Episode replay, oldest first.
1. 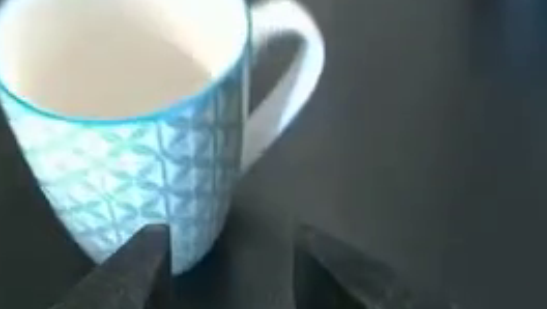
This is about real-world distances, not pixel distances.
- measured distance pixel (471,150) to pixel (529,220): 40 millimetres
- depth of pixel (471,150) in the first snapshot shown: 312 millimetres
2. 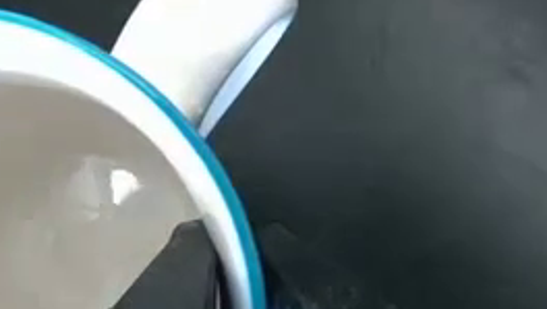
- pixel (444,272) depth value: 258 millimetres
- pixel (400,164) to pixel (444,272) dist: 42 millimetres
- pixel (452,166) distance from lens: 260 millimetres
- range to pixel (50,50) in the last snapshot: 99 millimetres
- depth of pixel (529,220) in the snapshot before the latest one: 290 millimetres
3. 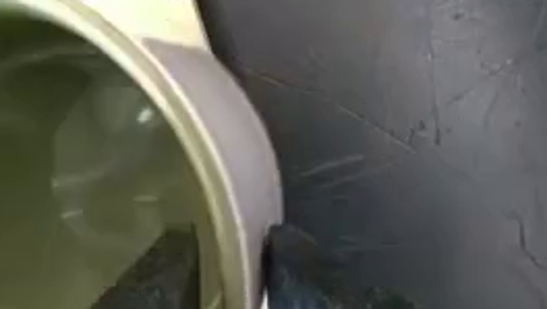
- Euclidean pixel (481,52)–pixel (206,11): 83 millimetres
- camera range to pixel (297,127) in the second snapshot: 274 millimetres
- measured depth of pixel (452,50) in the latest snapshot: 207 millimetres
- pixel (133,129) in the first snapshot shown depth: 181 millimetres
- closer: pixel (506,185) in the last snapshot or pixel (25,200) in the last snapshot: pixel (25,200) in the last snapshot
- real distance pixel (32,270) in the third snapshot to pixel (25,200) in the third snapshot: 17 millimetres
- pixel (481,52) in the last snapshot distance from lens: 207 millimetres
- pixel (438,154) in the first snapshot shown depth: 311 millimetres
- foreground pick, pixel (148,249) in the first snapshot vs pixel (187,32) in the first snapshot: pixel (148,249) in the first snapshot
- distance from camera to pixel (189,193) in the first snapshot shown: 215 millimetres
